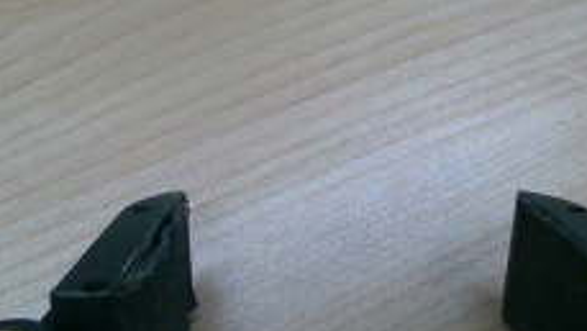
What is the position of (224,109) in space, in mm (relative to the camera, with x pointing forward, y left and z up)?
(132, 16, 13)

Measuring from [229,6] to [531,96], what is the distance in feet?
0.264

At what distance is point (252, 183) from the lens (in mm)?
121

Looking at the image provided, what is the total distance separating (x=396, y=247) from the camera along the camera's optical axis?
11.2 cm

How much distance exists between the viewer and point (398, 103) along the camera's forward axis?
0.133m

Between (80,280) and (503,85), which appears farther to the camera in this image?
(503,85)

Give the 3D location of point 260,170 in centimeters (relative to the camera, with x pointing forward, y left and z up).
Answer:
(12.3, 0.7, -0.1)

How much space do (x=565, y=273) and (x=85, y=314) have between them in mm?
63

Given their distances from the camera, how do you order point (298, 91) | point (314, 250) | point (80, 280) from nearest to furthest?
point (80, 280) < point (314, 250) < point (298, 91)

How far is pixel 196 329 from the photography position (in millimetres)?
103

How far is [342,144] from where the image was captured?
12.6cm

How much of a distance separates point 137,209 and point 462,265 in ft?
0.209

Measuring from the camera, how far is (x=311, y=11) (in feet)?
0.493

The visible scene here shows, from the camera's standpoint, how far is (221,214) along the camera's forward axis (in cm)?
11.7

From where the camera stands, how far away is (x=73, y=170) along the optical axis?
123mm

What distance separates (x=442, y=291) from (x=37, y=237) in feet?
0.272

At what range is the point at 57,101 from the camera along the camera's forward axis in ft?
0.441

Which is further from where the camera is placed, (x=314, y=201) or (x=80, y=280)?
(x=314, y=201)

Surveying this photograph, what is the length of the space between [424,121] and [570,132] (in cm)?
3.4

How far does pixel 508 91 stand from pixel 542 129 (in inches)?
0.50

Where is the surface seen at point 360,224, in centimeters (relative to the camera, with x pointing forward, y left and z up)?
(11.5, -1.4, -1.2)

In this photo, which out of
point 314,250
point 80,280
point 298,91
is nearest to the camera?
point 80,280
